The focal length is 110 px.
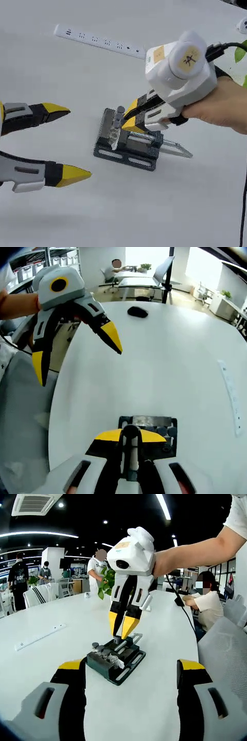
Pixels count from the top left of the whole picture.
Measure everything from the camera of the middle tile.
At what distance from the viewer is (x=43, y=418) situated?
226mm

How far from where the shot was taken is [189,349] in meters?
0.337

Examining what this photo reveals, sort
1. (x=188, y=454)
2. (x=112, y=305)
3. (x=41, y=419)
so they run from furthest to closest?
(x=112, y=305) > (x=41, y=419) > (x=188, y=454)

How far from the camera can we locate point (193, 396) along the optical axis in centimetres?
24.7

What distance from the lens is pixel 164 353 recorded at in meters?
0.325

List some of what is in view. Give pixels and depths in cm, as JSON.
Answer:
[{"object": "vise", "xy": [164, 424], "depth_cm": 17.5}, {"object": "dark mouse", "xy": [137, 311], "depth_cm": 43.2}, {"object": "dark rubber stopper", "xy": [131, 431], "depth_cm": 11.0}]

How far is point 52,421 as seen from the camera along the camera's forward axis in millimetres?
220

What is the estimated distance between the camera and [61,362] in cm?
118.9

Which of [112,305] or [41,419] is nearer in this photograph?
[41,419]

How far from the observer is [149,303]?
53.2cm

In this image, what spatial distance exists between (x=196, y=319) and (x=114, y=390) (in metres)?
0.584

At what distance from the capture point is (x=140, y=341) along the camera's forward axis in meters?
0.354

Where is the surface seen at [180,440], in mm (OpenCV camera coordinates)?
(130, 160, 191)

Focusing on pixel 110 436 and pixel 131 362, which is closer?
pixel 110 436

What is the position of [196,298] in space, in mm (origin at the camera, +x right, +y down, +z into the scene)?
(2538, -2655, 2587)

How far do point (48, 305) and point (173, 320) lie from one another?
1.600 ft

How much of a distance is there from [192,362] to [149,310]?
0.337 m

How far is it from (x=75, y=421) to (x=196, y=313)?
816 mm
